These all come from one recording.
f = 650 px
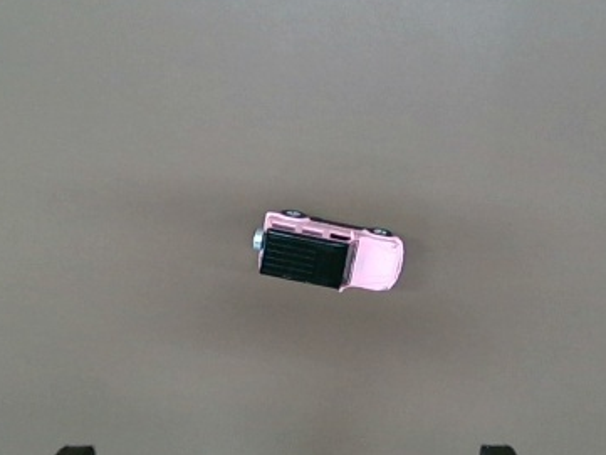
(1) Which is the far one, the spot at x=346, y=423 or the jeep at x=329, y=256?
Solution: The spot at x=346, y=423.
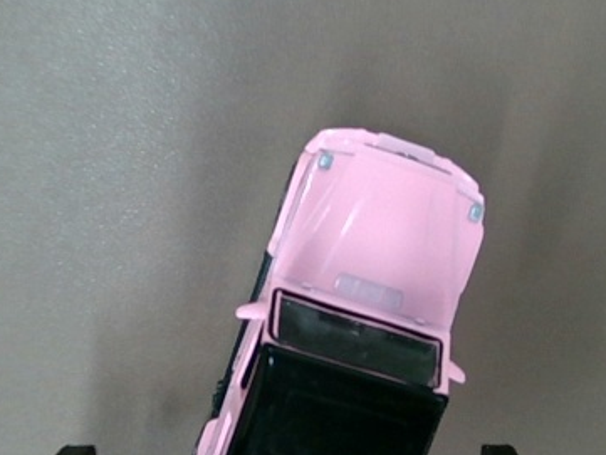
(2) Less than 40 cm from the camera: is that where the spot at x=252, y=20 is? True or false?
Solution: True.
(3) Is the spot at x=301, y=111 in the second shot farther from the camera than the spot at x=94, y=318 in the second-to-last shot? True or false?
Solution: False.
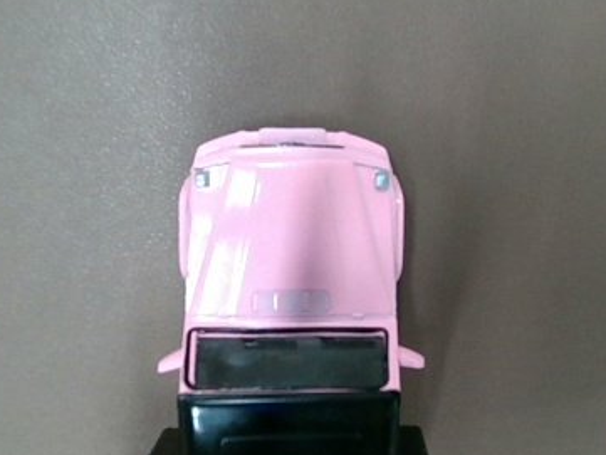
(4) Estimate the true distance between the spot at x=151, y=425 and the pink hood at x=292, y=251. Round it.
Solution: 8 cm.
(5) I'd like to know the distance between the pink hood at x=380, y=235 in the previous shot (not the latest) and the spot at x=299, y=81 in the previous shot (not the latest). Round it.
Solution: 5 cm.
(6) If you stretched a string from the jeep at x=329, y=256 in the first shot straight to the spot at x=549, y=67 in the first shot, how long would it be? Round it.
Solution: 24 cm.
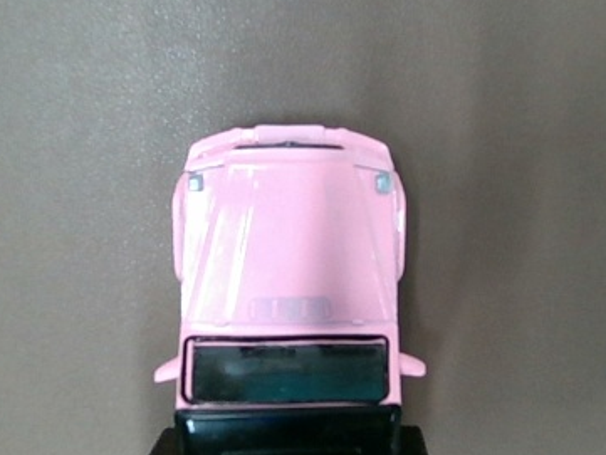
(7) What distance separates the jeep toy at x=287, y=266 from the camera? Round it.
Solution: 13 cm.
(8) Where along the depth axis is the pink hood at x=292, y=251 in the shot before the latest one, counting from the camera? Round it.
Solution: 13 cm.
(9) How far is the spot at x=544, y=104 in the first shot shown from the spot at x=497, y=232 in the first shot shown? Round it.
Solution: 12 cm.
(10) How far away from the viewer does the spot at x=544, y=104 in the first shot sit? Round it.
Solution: 54 cm.
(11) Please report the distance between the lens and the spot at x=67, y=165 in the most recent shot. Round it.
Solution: 16 cm.
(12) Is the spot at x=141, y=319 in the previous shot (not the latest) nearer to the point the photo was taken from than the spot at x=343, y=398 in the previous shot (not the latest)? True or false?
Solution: False.
